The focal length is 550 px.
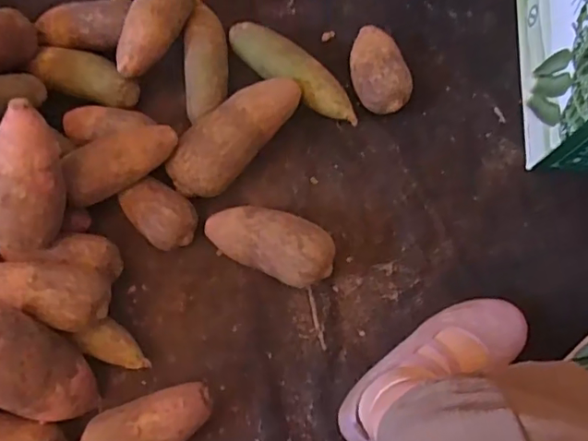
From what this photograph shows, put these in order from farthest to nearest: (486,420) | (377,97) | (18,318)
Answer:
1. (377,97)
2. (18,318)
3. (486,420)

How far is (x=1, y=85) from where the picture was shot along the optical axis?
629 millimetres

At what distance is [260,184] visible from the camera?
70.6cm

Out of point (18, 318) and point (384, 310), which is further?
point (384, 310)

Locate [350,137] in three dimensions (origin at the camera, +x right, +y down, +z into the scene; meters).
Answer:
(0.074, -0.110, 0.728)

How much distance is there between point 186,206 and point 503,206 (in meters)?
0.398

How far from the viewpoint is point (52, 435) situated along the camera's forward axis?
582 mm

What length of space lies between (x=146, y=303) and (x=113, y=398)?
119 mm

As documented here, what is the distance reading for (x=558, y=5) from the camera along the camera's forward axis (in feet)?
2.102

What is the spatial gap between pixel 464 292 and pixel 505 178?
16.2cm

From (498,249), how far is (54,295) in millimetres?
519

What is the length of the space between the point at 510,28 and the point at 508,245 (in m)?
0.304

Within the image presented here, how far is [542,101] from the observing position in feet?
2.225

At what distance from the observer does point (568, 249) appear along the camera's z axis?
2.214 feet

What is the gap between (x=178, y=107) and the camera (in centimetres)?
72.5

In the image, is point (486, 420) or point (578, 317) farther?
point (578, 317)

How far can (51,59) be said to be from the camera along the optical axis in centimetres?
70.5

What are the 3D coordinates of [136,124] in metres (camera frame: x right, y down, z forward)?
(-0.188, -0.115, 0.661)

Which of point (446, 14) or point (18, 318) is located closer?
point (18, 318)

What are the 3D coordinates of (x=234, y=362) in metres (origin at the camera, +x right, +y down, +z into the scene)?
(-0.070, 0.165, 0.645)

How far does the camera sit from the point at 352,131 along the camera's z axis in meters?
0.732

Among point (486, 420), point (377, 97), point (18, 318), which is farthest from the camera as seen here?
point (377, 97)

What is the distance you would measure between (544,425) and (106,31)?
0.674m
